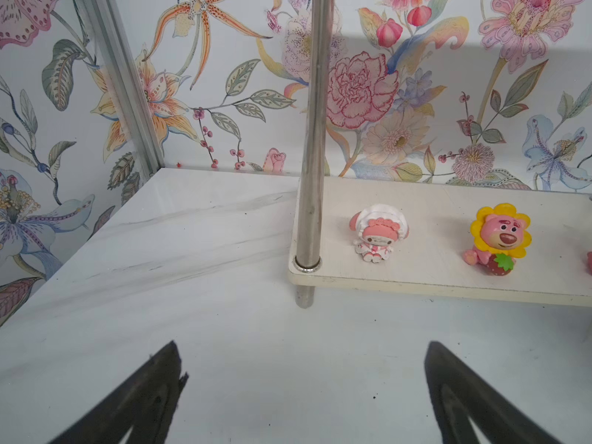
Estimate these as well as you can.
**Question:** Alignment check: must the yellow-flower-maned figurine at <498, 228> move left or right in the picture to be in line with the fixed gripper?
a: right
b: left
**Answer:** b

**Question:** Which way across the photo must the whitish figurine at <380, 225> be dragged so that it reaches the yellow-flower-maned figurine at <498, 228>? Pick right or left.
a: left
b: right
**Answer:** b

